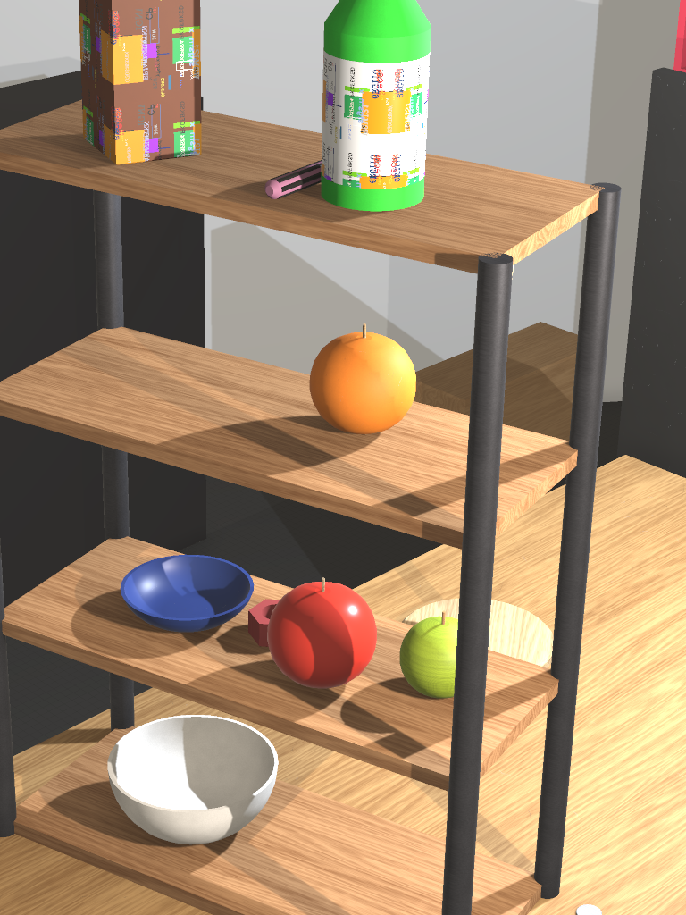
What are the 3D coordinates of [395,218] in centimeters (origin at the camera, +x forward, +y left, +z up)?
(126.7, -3.4, 15.3)

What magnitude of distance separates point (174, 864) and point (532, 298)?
260.0cm

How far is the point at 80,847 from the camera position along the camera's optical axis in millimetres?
1607

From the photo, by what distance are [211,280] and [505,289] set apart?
2731 millimetres

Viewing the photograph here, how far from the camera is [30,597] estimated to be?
158.7 centimetres

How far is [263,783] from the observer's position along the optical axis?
164.2cm

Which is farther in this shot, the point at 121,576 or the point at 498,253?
the point at 121,576

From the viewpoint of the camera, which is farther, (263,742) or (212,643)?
(263,742)

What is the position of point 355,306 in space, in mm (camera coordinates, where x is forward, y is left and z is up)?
(3984, -26, 304)

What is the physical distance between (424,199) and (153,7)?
0.733 feet

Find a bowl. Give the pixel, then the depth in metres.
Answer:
(187, 591), 1.591 metres

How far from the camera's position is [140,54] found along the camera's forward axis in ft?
4.360

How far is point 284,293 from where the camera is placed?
12.931 ft

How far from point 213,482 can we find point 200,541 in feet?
0.789

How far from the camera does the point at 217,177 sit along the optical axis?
1335 mm

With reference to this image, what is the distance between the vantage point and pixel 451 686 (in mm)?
1441

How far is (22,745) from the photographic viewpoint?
9.800 feet
